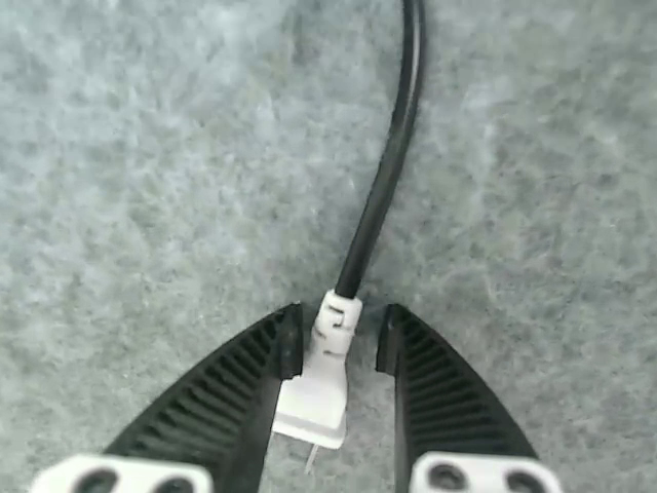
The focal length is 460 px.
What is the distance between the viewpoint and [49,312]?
13.4 cm

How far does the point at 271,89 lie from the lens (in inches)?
4.61

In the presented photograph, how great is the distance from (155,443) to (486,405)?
0.203 ft

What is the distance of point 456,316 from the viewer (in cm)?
12.6

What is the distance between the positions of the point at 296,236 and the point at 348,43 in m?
0.05

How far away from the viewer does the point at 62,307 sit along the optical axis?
5.26 inches

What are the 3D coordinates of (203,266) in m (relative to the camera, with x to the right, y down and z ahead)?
(-0.034, 0.007, 0.130)

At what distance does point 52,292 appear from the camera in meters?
0.13

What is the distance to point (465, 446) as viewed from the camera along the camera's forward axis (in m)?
0.08

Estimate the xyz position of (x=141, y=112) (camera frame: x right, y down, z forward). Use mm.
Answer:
(-47, -33, 119)

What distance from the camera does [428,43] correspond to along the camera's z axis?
0.11 metres

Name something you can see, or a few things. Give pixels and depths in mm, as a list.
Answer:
- white two-prong plug [313, 396]: 130 mm

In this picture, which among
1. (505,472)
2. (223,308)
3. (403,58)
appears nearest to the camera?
(505,472)

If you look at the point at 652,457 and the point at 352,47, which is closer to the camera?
the point at 352,47

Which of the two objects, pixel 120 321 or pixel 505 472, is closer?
pixel 505 472

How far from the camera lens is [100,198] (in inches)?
4.94

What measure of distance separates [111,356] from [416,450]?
9.7 centimetres
